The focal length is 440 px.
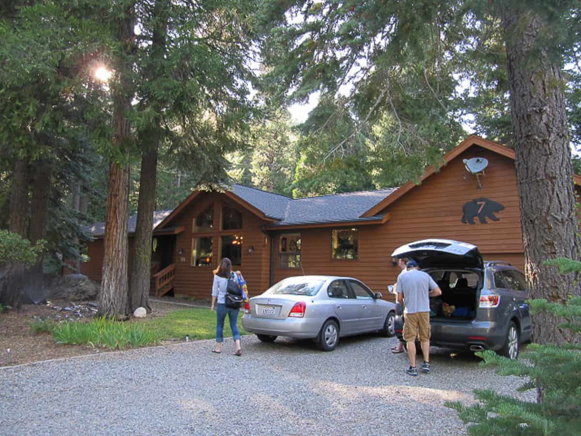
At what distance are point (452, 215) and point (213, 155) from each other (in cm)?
836

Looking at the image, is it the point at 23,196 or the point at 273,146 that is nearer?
the point at 23,196

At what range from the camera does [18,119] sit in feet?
34.7

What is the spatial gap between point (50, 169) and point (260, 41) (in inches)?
333

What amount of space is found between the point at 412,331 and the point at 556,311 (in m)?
5.00

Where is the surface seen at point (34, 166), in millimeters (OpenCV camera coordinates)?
(-8613, -1716, 14805)

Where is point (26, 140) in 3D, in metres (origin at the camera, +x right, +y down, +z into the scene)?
(-6.81, -2.00, 11.36)

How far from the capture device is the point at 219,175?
1641 cm

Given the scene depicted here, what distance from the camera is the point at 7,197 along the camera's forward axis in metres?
17.2

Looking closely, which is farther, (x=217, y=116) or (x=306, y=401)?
(x=217, y=116)

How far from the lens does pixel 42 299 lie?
54.7 feet

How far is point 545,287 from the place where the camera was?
439 centimetres

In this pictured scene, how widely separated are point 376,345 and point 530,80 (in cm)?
655

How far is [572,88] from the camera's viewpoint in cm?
537

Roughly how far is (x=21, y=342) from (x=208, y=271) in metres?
11.6

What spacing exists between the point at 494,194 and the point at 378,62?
944cm

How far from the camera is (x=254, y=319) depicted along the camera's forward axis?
357 inches

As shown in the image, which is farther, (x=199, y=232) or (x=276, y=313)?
(x=199, y=232)

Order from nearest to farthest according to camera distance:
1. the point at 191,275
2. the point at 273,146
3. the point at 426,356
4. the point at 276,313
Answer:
the point at 426,356, the point at 276,313, the point at 191,275, the point at 273,146

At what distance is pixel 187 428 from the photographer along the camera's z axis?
4.47 m

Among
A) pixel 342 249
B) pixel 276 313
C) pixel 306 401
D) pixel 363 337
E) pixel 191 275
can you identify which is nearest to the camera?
pixel 306 401

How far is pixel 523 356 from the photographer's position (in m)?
2.56

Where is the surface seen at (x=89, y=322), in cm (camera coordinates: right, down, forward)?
(-467, 243, 1023)
